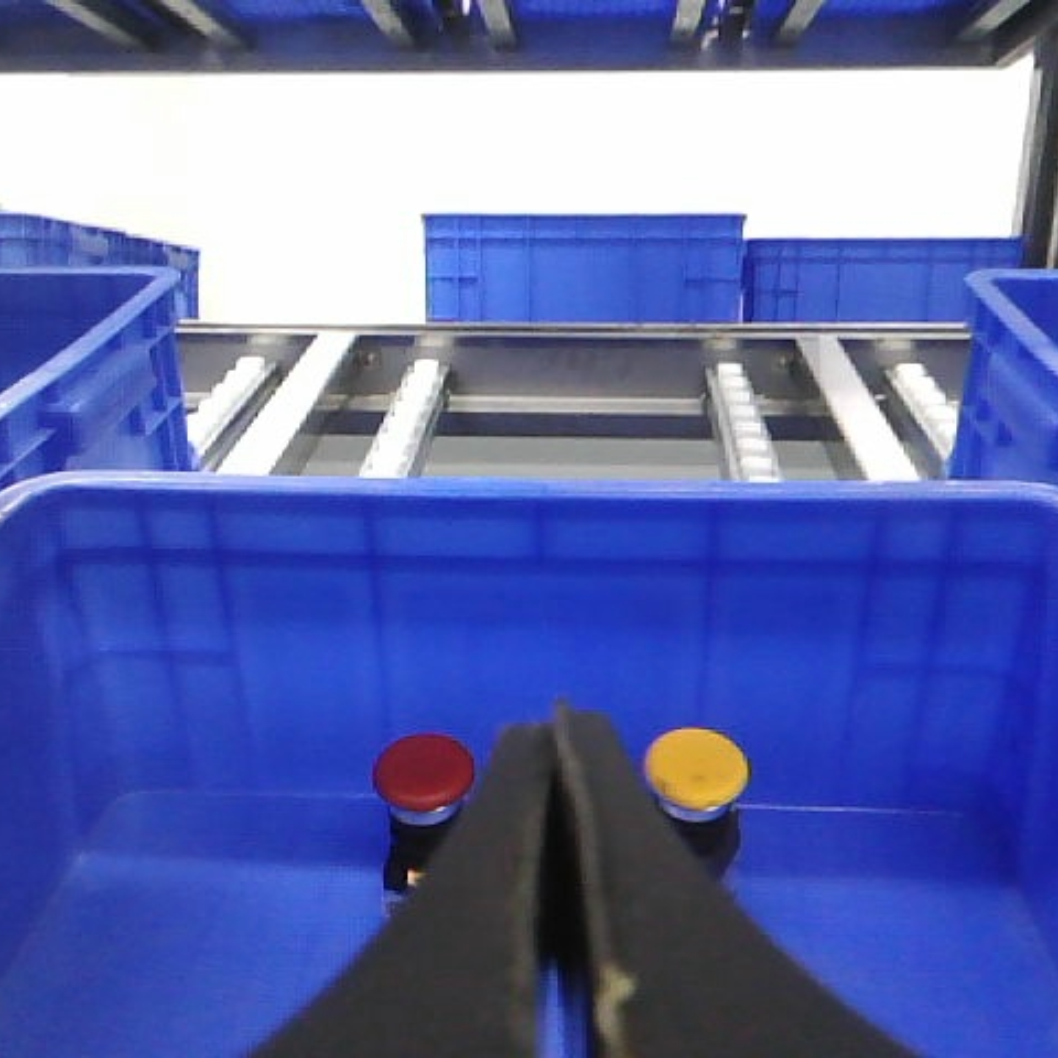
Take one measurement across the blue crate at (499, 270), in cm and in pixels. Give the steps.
True size ≈ 42.7 cm
Edge pixels: (426, 267), (739, 267)
Size in the image = 739 - 426 = 313 px
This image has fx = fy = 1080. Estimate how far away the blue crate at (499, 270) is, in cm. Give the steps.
Depth = focal length * true size / size in the image = 1080 * 42.7 / 313 = 147.3 cm
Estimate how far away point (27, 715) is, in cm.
43.4
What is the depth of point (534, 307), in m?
1.501
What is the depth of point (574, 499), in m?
0.431
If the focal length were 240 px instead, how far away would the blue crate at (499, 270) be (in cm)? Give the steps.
Depth = focal length * true size / size in the image = 240 * 42.7 / 313 = 32.7 cm
